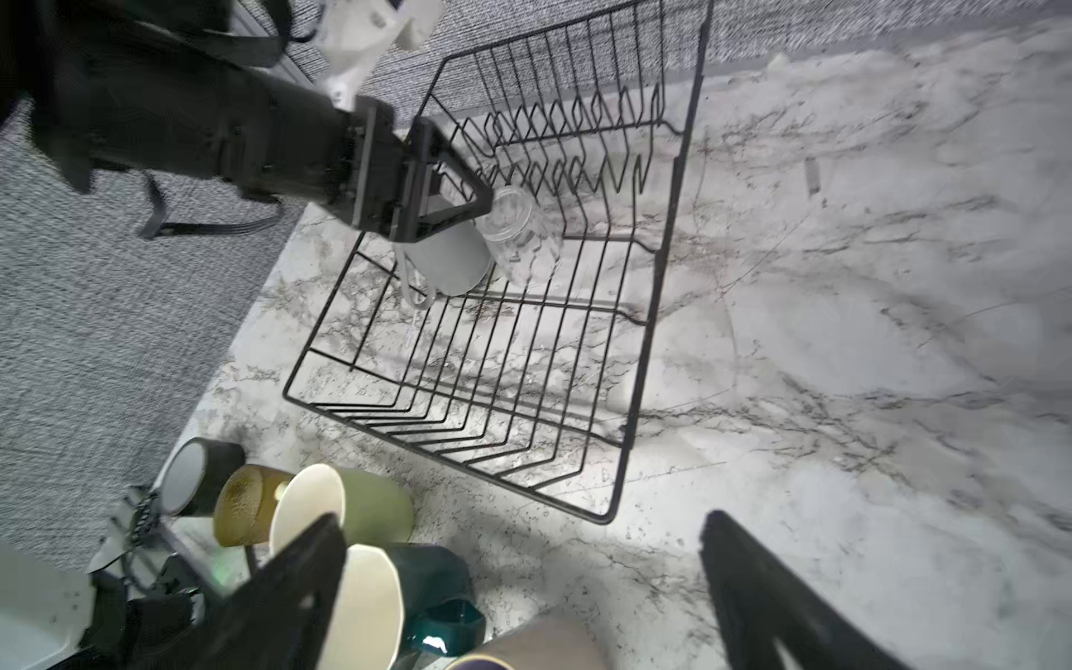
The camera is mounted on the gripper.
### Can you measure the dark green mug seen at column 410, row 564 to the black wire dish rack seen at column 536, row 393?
Approximately 0.178 m.

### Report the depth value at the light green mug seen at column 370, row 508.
It's 0.332 m away.

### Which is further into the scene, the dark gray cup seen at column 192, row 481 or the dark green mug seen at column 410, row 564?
The dark gray cup, I'd say.

